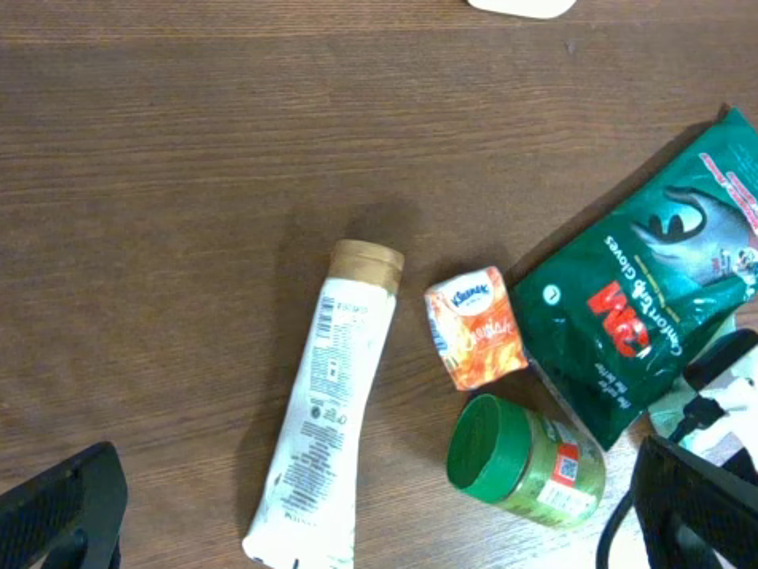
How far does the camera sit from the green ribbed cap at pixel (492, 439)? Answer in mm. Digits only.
317

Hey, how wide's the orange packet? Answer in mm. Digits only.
57

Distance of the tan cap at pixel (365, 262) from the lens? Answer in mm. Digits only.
322

